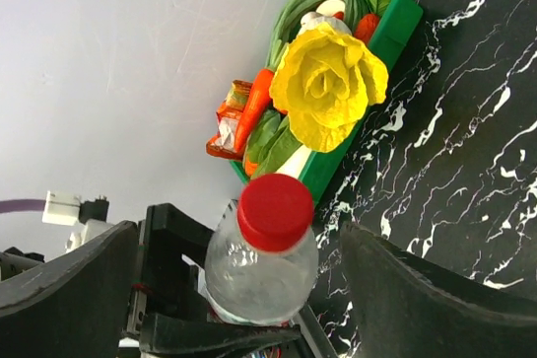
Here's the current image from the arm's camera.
Relative to where the bottle is in the frame, is the red cap at (275, 212) up or down?
up

Going sideways, which direction moves the gripper toward the red cap at (275, 212): right or left?
right

